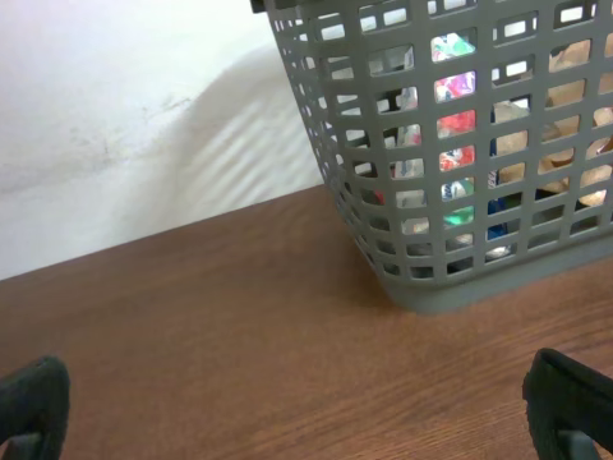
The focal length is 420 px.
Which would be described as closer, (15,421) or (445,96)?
(15,421)

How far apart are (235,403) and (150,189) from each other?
1.224 ft

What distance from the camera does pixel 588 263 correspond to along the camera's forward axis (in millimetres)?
357

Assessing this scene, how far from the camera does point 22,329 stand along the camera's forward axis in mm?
483

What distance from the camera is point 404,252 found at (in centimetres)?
31.0

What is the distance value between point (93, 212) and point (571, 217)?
58.0 cm

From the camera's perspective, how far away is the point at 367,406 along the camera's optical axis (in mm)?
291

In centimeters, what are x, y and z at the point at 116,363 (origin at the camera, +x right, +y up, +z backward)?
(-17.9, -12.6, -39.3)

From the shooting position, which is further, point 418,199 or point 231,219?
point 231,219

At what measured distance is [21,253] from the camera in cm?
60.1

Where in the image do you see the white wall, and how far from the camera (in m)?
(59,115), 0.531 m

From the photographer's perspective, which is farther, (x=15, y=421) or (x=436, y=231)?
(x=436, y=231)

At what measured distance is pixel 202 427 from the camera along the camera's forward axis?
1.014ft

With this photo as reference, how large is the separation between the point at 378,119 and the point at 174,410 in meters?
0.268

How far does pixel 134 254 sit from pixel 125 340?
18.7 cm

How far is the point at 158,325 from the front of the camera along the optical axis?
0.429m

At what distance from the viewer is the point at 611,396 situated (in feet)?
0.220

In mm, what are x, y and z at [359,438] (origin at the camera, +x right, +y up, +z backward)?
(35, -138, -271)
